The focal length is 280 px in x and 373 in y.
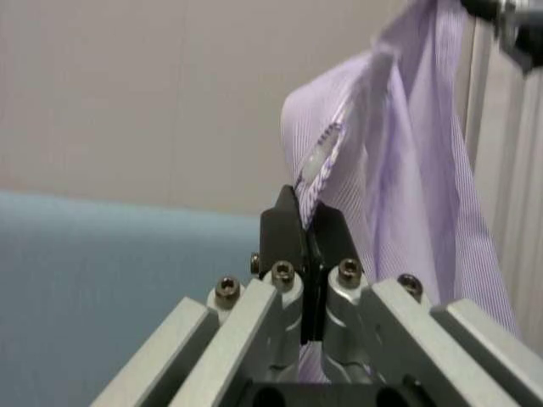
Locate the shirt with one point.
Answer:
(407, 145)

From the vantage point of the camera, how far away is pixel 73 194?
1.577ft

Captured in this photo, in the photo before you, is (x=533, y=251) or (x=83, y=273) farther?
(x=533, y=251)

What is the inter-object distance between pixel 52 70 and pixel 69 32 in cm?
5.5

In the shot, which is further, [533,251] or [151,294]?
[533,251]

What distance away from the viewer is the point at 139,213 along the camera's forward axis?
17.15 inches

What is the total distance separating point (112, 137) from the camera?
500 mm

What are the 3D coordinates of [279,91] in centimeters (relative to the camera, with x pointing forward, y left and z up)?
(63.0, -2.5, 19.8)

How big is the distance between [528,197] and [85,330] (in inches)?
49.18

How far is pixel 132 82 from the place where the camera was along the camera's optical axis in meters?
0.506

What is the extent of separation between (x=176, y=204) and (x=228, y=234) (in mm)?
151

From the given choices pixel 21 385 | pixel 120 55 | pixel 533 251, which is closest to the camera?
pixel 21 385

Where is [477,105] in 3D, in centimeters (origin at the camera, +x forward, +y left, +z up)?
(100.8, -77.2, 28.4)

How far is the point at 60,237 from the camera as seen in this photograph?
0.375 metres

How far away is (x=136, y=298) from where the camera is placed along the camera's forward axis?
1.340ft

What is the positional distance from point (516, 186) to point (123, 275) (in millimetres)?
1201

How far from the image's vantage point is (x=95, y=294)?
388 millimetres

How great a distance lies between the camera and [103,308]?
15.43 inches
